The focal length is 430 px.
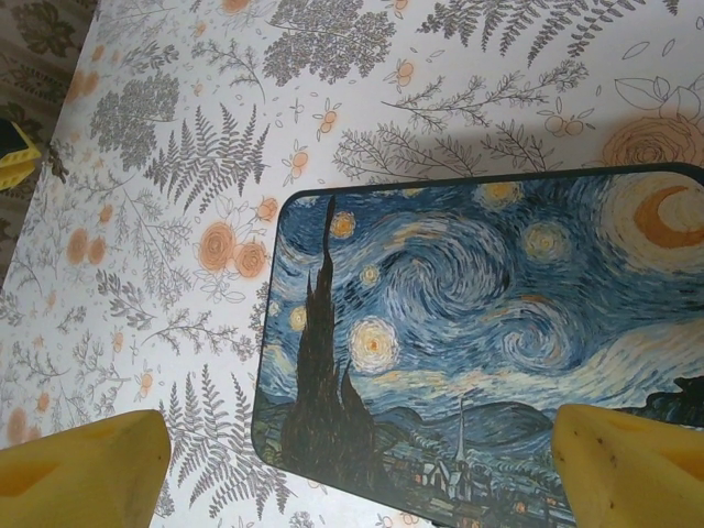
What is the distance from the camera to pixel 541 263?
0.488 ft

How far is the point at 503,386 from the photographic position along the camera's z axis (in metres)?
0.15

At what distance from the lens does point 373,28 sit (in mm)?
303

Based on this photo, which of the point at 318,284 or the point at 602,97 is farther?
the point at 602,97

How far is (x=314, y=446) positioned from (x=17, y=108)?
64.2 cm

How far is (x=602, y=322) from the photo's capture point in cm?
13.6

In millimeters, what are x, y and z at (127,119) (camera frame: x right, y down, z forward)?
(-241, -153, 450)

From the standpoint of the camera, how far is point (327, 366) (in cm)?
18.5

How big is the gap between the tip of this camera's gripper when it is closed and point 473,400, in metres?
0.07

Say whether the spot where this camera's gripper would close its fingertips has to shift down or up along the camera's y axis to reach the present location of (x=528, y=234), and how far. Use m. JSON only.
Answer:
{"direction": "up", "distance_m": 0.046}

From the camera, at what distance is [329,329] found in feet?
0.62

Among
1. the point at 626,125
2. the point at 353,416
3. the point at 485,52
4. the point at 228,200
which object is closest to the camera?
the point at 353,416

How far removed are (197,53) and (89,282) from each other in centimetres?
25.0

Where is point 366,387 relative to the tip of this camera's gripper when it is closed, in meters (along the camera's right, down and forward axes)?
(0.004, 0.015, 0.081)

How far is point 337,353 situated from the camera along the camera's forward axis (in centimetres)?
18.4

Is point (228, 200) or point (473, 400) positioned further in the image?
point (228, 200)

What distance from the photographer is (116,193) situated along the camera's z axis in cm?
43.5

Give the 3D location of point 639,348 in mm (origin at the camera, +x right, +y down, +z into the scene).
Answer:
(87, 26, 130)

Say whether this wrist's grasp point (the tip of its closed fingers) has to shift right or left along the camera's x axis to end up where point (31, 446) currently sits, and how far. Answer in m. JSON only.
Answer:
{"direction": "left", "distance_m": 0.058}

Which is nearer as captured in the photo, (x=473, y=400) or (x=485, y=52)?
(x=473, y=400)

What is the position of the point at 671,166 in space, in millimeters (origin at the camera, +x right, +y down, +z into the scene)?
(100, -31, 135)

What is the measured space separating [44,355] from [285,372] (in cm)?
39.5

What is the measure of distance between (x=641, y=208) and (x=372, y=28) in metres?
0.24

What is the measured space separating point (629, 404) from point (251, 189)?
28.2 cm

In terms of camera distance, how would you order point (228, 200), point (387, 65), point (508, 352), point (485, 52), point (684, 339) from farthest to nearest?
point (228, 200), point (387, 65), point (485, 52), point (508, 352), point (684, 339)

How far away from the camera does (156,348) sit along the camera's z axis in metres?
0.36

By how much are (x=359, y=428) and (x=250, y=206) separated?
0.21m
